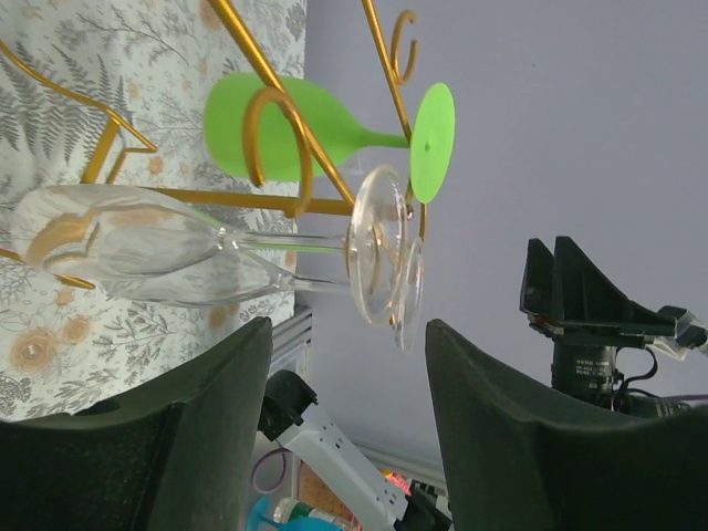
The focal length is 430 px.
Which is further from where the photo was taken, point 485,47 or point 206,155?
point 485,47

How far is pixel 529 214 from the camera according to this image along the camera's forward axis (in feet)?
2.384

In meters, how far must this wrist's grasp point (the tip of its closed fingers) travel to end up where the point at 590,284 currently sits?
0.328

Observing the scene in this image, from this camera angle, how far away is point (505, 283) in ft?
2.504

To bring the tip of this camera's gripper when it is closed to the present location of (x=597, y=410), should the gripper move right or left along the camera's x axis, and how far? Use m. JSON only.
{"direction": "right", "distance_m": 0.046}

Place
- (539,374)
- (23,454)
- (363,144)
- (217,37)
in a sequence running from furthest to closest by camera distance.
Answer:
(539,374), (217,37), (363,144), (23,454)

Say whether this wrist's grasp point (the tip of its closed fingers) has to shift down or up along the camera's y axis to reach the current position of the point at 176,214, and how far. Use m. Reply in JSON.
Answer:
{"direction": "up", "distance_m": 0.050}

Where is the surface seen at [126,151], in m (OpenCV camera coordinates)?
(-0.243, -0.127, 0.451)

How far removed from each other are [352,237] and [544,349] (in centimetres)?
70.0

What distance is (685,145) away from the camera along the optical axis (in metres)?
0.626

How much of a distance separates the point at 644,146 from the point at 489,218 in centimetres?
25.0

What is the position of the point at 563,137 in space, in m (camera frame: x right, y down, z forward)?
(0.332, -0.215, 0.686)

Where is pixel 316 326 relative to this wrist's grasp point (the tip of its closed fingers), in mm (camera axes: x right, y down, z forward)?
(-83, 102, 787)

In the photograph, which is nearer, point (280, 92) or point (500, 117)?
point (280, 92)

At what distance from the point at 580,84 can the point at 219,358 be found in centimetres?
74.6

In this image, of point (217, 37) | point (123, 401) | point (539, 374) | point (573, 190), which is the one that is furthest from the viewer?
point (539, 374)

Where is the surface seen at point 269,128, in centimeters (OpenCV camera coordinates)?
(-6.1, -10.0, 30.1)

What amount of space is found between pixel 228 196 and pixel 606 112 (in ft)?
2.039

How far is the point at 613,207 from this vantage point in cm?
67.7

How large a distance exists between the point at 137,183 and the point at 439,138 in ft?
1.146

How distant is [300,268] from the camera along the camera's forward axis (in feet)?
2.976

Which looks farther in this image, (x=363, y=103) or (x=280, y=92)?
(x=363, y=103)

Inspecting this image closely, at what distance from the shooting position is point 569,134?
2.237 ft

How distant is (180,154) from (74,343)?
246 mm

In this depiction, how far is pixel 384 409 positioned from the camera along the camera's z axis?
2.982ft

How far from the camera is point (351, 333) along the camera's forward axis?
90.6 cm

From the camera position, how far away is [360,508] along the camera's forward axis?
0.573 metres
